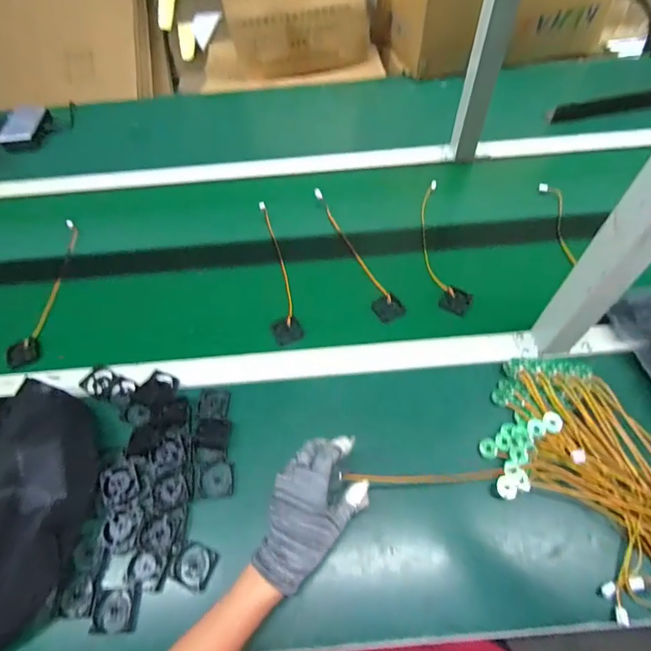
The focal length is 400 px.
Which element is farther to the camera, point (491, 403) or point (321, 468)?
point (491, 403)

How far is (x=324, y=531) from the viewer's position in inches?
15.54

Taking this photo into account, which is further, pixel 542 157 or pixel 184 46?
pixel 184 46

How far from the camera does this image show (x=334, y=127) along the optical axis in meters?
1.097

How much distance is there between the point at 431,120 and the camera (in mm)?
1006

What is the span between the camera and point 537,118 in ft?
2.796

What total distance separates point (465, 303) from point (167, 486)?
479 millimetres

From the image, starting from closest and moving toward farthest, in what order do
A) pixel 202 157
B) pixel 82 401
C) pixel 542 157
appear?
pixel 82 401, pixel 542 157, pixel 202 157

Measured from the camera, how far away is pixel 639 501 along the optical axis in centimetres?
43.9

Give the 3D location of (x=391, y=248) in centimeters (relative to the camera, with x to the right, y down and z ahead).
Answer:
(12.9, -14.8, 78.4)

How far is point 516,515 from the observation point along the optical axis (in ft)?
1.486

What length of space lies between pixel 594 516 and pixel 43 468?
62.0cm

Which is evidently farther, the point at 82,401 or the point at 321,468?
the point at 82,401

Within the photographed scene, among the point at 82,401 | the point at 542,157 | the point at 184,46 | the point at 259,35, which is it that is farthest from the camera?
the point at 184,46

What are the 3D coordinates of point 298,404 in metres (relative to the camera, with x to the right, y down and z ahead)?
(-0.037, 0.110, 0.560)

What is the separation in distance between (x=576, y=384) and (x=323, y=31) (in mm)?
957

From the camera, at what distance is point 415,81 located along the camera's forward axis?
0.973m

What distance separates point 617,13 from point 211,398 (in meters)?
1.734

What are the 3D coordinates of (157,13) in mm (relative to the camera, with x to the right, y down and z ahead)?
(-786, -1465, 1913)

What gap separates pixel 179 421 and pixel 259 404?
0.340 feet

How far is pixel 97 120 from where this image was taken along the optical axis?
987mm

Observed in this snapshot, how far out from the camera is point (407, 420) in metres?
0.558

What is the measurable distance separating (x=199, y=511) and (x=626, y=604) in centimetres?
46.5
